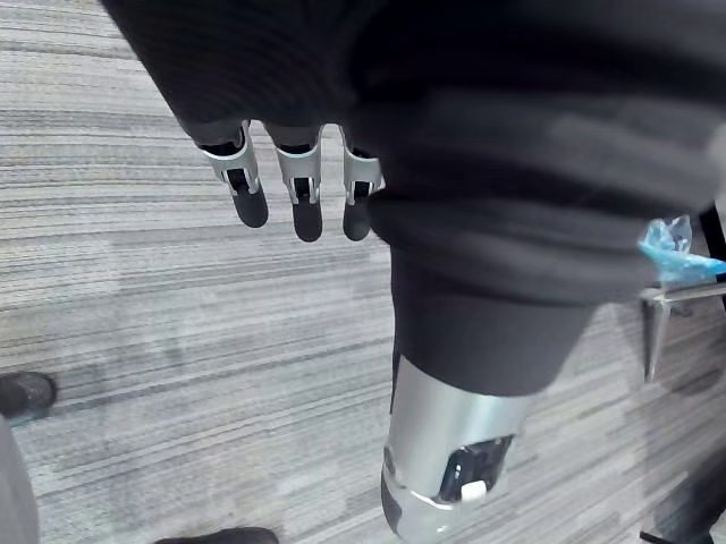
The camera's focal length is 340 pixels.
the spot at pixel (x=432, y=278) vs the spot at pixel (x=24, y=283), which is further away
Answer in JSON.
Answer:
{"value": "spot at pixel (x=24, y=283)"}
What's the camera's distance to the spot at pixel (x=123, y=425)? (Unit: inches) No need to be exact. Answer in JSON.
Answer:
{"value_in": 18}
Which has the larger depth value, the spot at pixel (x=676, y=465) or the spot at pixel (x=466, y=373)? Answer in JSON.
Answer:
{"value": "spot at pixel (x=676, y=465)"}
